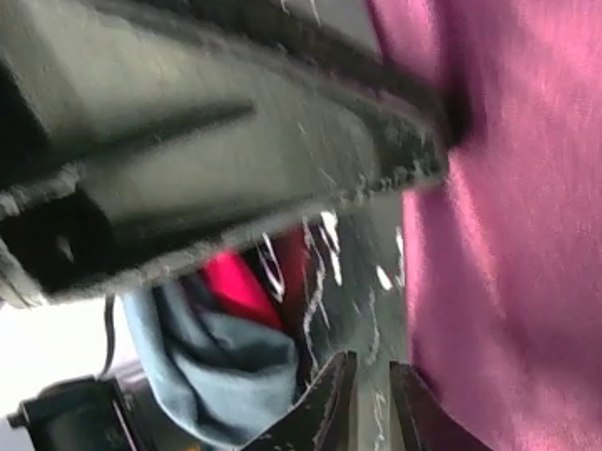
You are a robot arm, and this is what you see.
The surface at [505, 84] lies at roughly 10.7 centimetres from the camera.
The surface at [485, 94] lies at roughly 11.3 centimetres from the camera.
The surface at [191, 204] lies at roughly 12.9 centimetres from the camera.
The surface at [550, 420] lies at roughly 12.4 centimetres from the camera.
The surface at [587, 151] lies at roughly 9.4 centimetres from the camera.
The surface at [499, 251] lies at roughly 12.3 centimetres from the camera.
